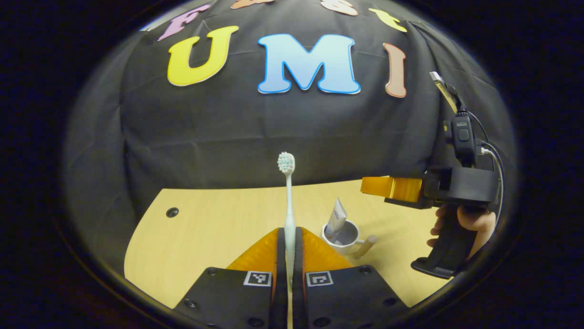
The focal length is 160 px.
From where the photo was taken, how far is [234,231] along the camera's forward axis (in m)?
0.400

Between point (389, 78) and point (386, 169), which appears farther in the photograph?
point (386, 169)

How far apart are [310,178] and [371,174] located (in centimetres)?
35.6

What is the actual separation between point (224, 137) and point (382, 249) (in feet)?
2.412

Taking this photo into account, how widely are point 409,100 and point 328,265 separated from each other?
0.912m

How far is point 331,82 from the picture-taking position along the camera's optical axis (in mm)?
511

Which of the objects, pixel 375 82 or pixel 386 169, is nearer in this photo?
pixel 375 82

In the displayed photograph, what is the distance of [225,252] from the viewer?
0.323 metres

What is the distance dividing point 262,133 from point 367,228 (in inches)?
22.13

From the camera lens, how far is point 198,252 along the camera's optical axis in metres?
0.298

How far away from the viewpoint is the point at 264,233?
407 mm

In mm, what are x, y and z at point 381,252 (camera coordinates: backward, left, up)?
(-316, -267, -295)

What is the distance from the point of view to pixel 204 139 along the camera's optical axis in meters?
0.558

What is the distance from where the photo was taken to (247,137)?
58.8 centimetres

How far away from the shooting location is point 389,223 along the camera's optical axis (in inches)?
17.00

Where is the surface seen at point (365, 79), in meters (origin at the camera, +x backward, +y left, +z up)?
(-0.504, -0.322, 0.416)

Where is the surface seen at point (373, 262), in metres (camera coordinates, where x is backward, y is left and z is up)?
(-0.287, -0.227, -0.306)

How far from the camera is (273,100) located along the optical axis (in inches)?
21.04

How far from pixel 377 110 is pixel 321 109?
279mm

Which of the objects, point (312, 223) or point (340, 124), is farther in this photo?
point (340, 124)

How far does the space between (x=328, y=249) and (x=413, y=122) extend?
0.928 meters
